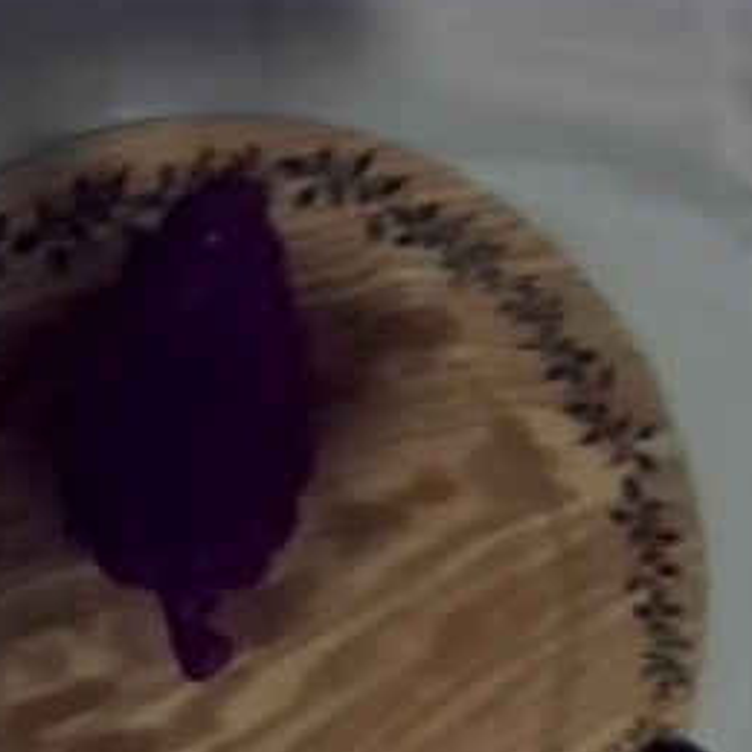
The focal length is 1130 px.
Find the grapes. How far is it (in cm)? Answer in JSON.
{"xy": [198, 407], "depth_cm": 27.3}
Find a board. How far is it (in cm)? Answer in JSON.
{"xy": [471, 712], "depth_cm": 35.1}
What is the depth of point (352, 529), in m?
0.335
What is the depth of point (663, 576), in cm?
36.0
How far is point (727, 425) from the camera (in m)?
0.369
